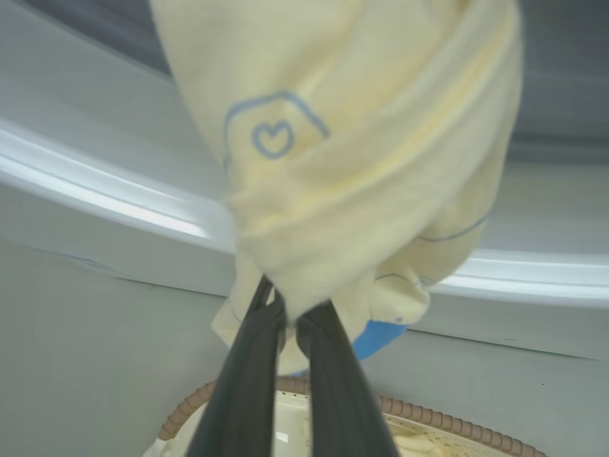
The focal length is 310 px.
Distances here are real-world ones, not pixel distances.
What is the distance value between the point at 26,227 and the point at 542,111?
0.823 ft

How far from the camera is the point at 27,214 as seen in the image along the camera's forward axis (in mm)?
145

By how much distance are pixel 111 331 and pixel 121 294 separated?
0.04 m

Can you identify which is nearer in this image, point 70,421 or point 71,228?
point 71,228

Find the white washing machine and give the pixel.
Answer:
(45, 178)

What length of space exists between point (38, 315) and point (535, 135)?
0.47m

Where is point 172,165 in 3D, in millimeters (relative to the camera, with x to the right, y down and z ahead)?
(-49, -23, 113)

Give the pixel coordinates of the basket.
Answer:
[433, 419]

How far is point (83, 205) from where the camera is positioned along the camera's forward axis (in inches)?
4.70

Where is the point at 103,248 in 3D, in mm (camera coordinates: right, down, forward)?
(-137, 14, 204)

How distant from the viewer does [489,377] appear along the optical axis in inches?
13.59

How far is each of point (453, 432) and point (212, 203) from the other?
0.21 m

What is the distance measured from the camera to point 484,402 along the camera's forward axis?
0.34 metres

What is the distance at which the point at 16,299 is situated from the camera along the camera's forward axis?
343 mm

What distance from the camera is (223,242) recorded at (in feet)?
0.46

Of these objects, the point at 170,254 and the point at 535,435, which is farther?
the point at 535,435

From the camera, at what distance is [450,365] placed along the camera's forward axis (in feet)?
1.15

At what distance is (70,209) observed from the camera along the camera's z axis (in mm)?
122
